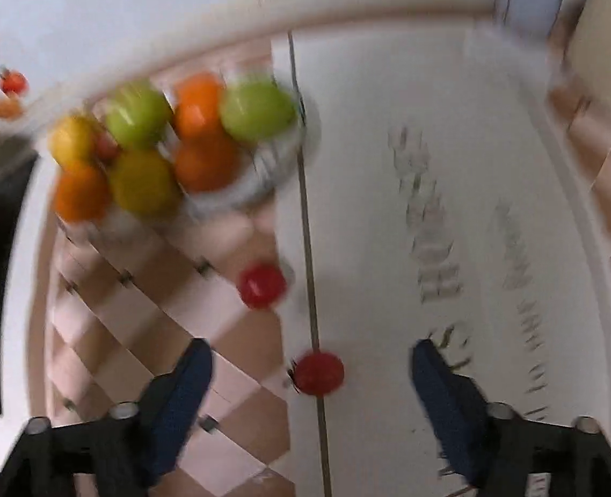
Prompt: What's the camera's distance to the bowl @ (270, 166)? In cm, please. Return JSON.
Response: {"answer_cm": 24.9}

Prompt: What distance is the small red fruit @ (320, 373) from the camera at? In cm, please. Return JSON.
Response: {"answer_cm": 18.6}

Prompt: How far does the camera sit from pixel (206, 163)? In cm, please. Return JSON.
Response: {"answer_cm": 21.7}

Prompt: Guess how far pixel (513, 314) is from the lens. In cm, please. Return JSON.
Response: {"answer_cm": 19.0}

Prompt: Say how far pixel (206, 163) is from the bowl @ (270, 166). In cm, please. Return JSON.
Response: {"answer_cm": 5.2}

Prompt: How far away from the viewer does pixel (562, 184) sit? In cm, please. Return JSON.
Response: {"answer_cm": 21.0}

